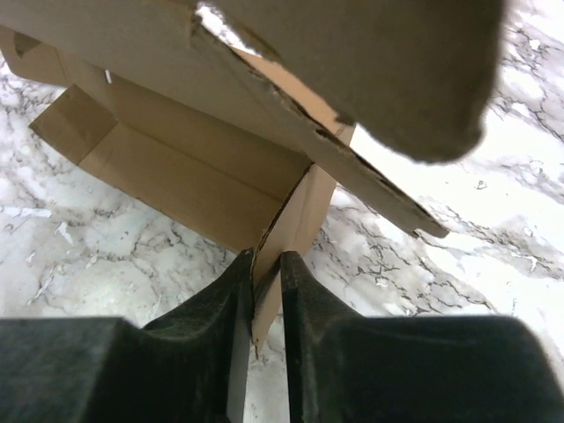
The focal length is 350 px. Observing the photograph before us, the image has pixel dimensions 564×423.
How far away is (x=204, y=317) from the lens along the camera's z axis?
0.077 m

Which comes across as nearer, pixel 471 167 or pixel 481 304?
pixel 481 304

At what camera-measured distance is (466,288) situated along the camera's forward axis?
0.211 meters

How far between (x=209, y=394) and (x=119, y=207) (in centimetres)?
20.9

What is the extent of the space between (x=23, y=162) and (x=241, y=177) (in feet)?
0.566

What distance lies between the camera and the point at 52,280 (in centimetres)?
22.1

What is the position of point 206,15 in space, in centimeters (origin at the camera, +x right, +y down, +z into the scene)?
(-7.0, -18.1, 31.4)

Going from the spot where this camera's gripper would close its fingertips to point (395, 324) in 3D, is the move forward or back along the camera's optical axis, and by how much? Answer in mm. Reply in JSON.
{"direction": "back", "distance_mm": 116}

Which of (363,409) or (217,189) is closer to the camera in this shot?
(363,409)

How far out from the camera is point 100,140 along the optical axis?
0.248 meters

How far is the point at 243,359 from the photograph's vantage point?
0.097m

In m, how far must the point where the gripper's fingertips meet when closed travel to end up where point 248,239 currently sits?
0.071

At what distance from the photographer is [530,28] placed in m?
0.295

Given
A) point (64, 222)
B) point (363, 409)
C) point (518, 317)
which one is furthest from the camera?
point (64, 222)

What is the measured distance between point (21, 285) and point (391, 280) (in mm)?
236

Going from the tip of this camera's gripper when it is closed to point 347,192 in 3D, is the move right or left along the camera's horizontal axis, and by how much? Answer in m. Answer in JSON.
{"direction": "right", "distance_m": 0.051}

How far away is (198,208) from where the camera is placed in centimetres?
22.7

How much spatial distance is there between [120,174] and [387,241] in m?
0.187

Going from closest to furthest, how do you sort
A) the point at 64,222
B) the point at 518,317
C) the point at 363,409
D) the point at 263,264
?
the point at 363,409 < the point at 263,264 < the point at 518,317 < the point at 64,222

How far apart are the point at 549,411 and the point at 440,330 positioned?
0.033ft

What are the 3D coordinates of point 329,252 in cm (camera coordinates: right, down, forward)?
(2.9, 2.5, 22.2)

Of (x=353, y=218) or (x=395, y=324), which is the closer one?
(x=395, y=324)

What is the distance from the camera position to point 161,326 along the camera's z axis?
0.070 m

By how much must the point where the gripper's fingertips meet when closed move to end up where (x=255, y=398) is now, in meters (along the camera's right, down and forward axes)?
(-0.009, 0.085, 0.042)

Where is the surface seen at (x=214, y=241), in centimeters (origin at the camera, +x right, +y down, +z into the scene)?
(-4.5, 1.9, 22.7)

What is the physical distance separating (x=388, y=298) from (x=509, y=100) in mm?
186

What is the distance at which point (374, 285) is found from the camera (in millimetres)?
213
